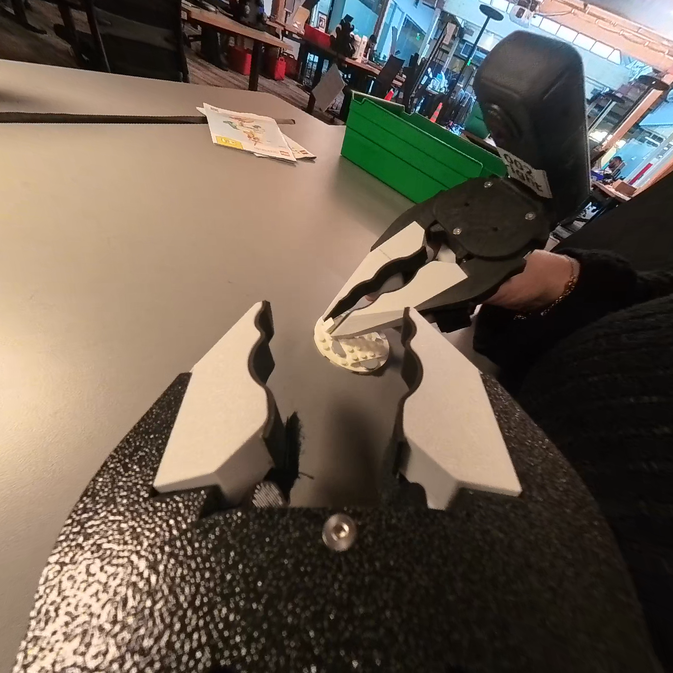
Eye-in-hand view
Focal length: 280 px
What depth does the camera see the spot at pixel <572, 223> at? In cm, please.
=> roughly 389.2 cm
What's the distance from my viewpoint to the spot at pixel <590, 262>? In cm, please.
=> roughly 22.1 cm
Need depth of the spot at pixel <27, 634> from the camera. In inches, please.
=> roughly 3.4 in
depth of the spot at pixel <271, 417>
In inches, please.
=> roughly 3.0 in
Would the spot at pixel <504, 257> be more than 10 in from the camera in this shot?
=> no
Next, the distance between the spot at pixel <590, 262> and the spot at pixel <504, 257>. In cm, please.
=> roughly 10.5 cm
